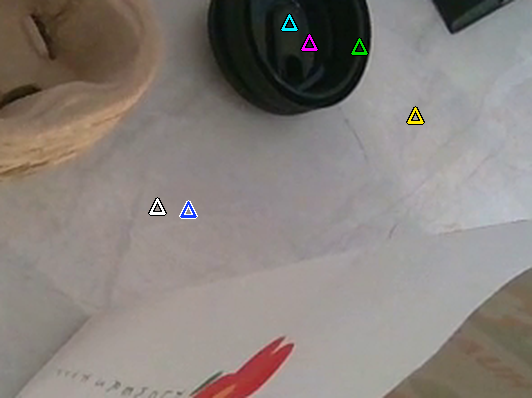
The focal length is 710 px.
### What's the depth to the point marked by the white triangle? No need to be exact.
37 centimetres

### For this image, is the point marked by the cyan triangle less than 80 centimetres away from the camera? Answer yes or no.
yes

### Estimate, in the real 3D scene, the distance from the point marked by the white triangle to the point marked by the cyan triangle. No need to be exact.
13 centimetres

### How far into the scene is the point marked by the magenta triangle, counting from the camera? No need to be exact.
42 centimetres

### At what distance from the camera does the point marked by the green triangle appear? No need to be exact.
42 centimetres

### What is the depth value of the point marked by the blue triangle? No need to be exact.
37 centimetres

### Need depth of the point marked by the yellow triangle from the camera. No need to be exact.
48 centimetres

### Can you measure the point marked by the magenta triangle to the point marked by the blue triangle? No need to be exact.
12 centimetres

